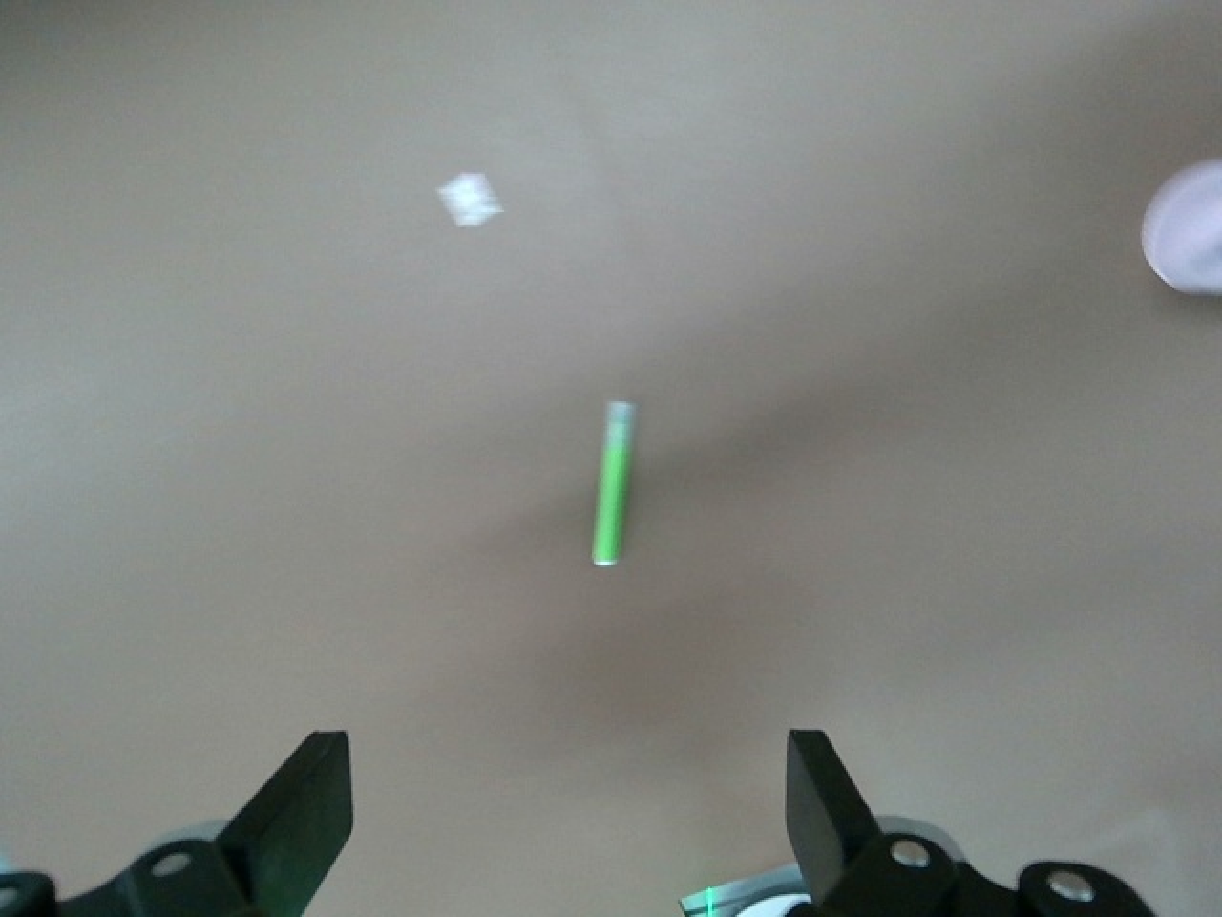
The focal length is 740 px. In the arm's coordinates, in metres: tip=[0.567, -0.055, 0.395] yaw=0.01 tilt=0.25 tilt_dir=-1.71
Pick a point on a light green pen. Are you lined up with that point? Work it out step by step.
Light green pen: pixel (621, 411)
Going straight down, the gripper lands at: (620, 373)
Offset right in the picture ≈ 0.000 m
Offset up in the picture ≈ -0.028 m
Picture right, in the arm's axes = (cos(yaw), sin(yaw)) = (cos(0.01), sin(0.01)) = (1.000, 0.010)
Picture up, in the arm's axes = (-sin(yaw), cos(yaw)) = (-0.010, 1.000)
Move = offset right × picture right + offset up × picture up = 0.000 × (1.000, 0.010) + (-0.028) × (-0.010, 1.000) = (0.000, -0.028) m
Target = tip + move = (0.567, -0.055) + (0.000, -0.028) = (0.567, -0.083) m
Distance to move = √(0.000² + (-0.028)²) = 0.028 m
Lined up (within 0.02 m)? 0.028 ≥ 0.02, so no
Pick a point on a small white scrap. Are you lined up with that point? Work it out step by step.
Small white scrap: pixel (468, 199)
Going straight down, the gripper lands at: (620, 373)
Offset right in the picture ≈ -0.100 m
Offset up in the picture ≈ 0.121 m
Picture right, in the arm's axes = (cos(yaw), sin(yaw)) = (cos(0.01), sin(0.01)) = (1.000, 0.010)
Picture up, in the arm's axes = (-sin(yaw), cos(yaw)) = (-0.010, 1.000)
Move = offset right × picture right + offset up × picture up = -0.100 × (1.000, 0.010) + 0.121 × (-0.010, 1.000) = (-0.101, 0.120) m
Target = tip + move = (0.567, -0.055) + (-0.101, 0.120) = (0.466, 0.065) m
Distance to move = √((-0.101)² + 0.120²) = 0.157 m
Lined up (within 0.02 m)? 0.157 ≥ 0.02, so no
